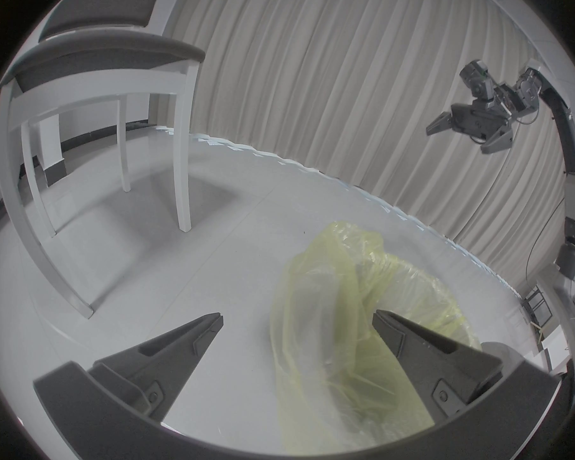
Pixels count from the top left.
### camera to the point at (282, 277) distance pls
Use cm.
Approx. 42.0 centimeters.

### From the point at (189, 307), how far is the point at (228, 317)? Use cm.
Approx. 8.3 centimeters.

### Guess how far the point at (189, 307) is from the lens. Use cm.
Approx. 28.6 centimeters.

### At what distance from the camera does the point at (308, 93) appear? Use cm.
Approx. 95.7 centimeters.

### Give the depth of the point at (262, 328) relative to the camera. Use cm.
Approx. 30.3 centimeters.

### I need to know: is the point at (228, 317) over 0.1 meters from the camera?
Yes.

